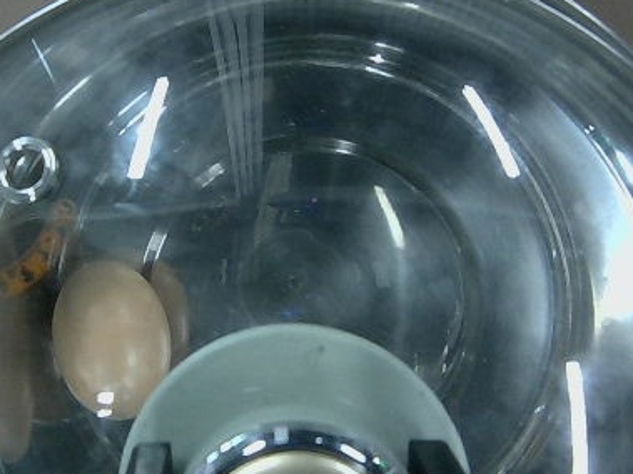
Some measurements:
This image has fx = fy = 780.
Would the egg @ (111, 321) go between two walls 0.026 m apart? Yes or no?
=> No.
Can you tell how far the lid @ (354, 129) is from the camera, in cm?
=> About 28.6 cm from the camera.
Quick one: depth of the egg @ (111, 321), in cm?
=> 27.7 cm or so.
